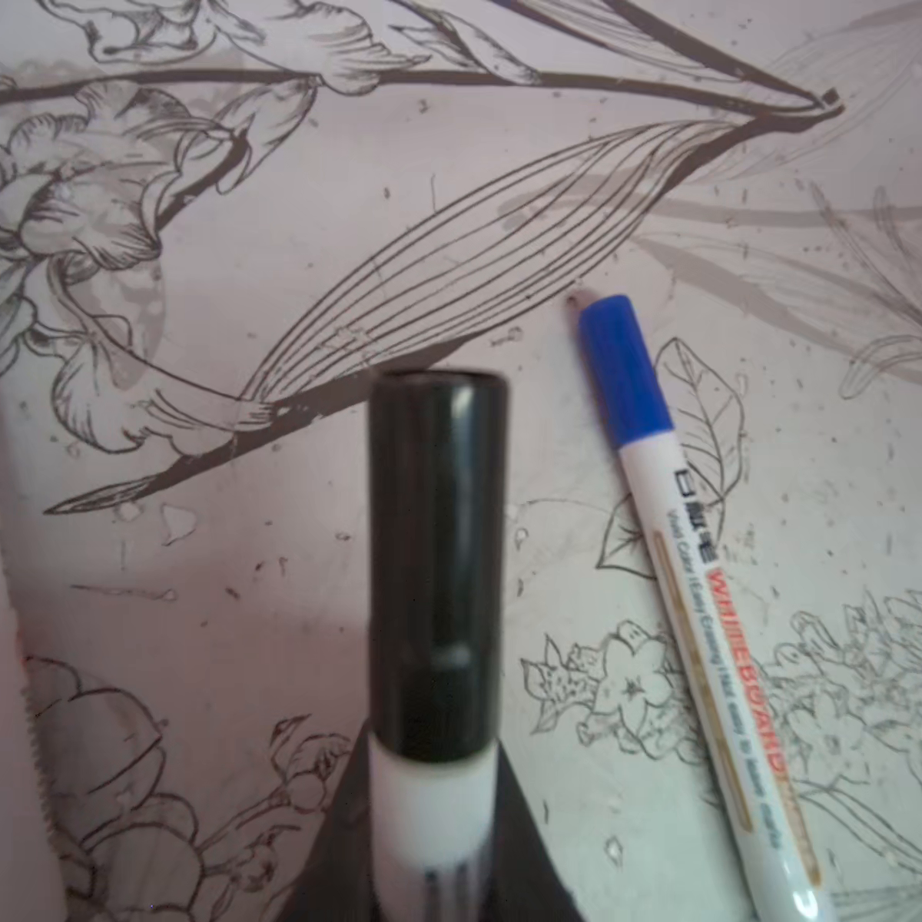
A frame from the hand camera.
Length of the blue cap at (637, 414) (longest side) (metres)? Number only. 0.034
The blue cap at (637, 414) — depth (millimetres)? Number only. 124
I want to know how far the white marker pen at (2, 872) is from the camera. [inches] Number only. 3.1
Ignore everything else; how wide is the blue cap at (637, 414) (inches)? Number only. 0.5
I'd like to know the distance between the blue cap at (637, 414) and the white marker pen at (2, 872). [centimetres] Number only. 14.1
